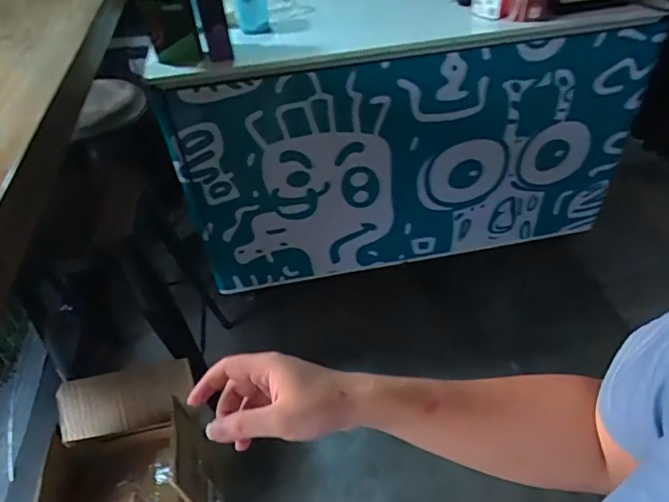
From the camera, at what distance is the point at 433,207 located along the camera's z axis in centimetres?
174.3

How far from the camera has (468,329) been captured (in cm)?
210.1

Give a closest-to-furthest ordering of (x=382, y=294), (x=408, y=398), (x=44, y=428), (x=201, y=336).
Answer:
1. (x=408, y=398)
2. (x=44, y=428)
3. (x=201, y=336)
4. (x=382, y=294)

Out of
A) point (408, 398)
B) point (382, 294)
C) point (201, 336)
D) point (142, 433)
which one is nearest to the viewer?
point (408, 398)

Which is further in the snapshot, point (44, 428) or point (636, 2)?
point (44, 428)

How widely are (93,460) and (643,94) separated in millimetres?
1902

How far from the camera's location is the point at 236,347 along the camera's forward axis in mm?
1911

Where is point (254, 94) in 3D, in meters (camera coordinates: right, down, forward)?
(-0.215, -0.418, 1.358)

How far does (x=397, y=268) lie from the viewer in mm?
1909

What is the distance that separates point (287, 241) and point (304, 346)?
1.724 feet

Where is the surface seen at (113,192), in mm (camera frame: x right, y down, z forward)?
(-605, -157, 1379)

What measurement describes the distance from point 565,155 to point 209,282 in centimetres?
130.3

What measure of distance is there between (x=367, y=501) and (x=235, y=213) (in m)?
0.958

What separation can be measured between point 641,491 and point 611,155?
5.593 feet

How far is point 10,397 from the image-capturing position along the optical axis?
149.0cm

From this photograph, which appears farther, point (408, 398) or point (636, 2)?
point (636, 2)

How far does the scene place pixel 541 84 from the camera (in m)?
1.463

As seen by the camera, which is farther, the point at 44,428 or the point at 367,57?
the point at 44,428

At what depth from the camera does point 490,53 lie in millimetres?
1348

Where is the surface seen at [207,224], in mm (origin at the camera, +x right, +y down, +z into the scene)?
(-408, -82, 1604)

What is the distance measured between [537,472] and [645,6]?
4.690 feet

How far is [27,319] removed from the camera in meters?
1.311

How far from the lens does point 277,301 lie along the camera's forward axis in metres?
1.900
